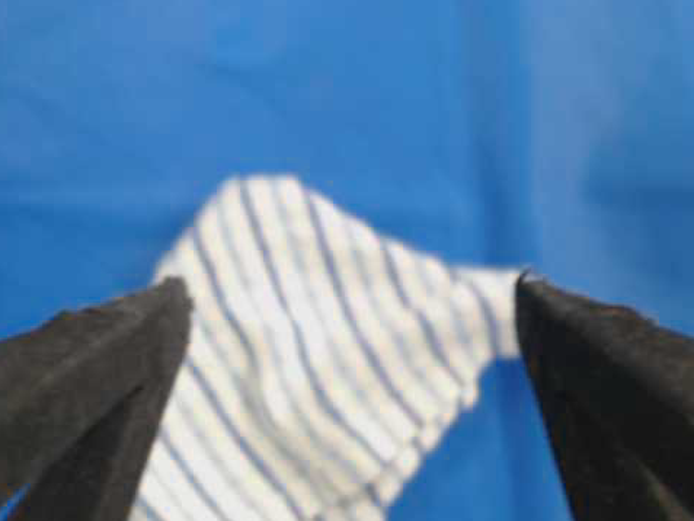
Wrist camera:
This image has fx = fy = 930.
Q1. Do you think the towel located at x=314, y=389 or the spot at pixel x=387, y=29 is closer to the camera?
A1. towel located at x=314, y=389

Q2. Do you think the spot at pixel x=147, y=92 or the spot at pixel x=328, y=341 is closer to the camera?
A2. spot at pixel x=328, y=341

Q3. Give an estimate of the distance between the spot at pixel x=482, y=512 and the towel located at x=314, y=389. Measure in centimeters.
A3. 9.4

Q4. Give the depth of the spot at pixel x=166, y=466 relative to the camera. Measure in centimeters.
A4. 40.9

Q5. depth from camera for the spot at pixel x=208, y=438
Measure in centimeters.
A5. 41.6

Q6. Please determine how far apart the spot at pixel x=328, y=341 and the spot at pixel x=208, y=438 are. Measure in centimeters.
A6. 7.1

